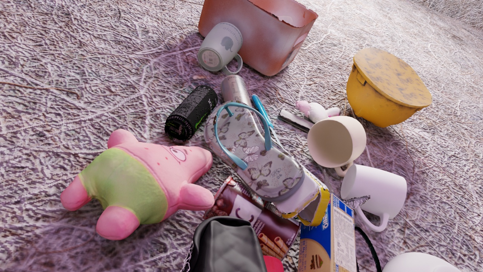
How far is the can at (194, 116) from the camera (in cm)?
62.7
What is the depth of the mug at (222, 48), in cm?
81.2
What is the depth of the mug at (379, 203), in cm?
61.5
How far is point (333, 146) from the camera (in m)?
0.641
